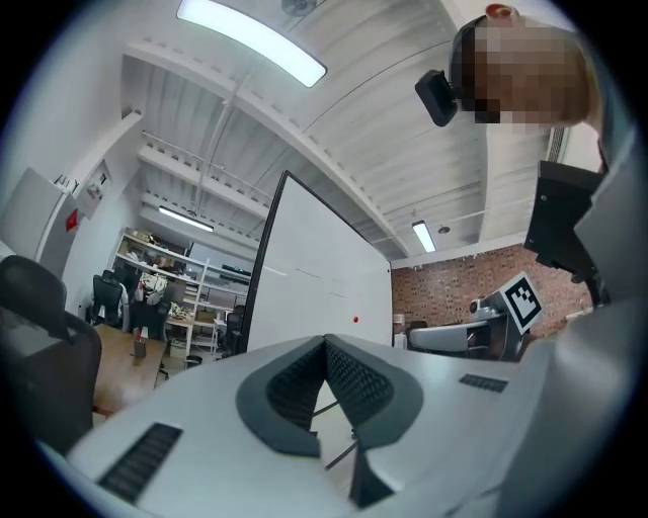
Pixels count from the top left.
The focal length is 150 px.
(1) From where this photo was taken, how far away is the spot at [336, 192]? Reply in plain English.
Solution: The camera is 8.7 feet from the spot at [336, 192].
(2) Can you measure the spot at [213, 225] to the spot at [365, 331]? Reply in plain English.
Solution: Just about 15.9 feet.
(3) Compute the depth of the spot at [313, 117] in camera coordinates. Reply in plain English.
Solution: It's 4.7 feet away.
